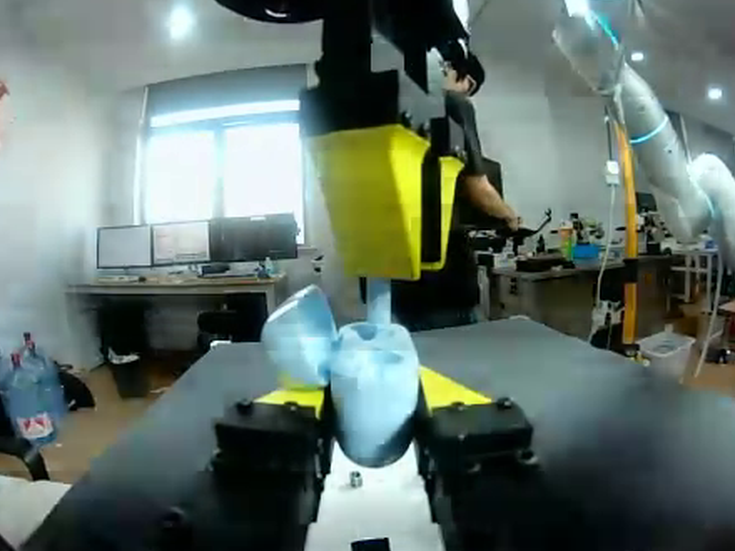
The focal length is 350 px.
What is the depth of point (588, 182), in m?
2.866
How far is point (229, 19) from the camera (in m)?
2.073
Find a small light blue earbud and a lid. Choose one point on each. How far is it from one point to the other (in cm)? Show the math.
Small light blue earbud: at (375, 306), depth: about 10.2 cm
Lid: at (298, 334), depth: about 9.6 cm
Gap in the image plane: about 2.3 cm
Depth gap = 10.2 - 9.6 = 0.6 cm
Straight-line distance = sqrt(gap in the image plane^2 + depth gap^2) = sqrt(2.3^2 + 0.6^2) = 2.4 cm
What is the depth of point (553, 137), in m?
2.864
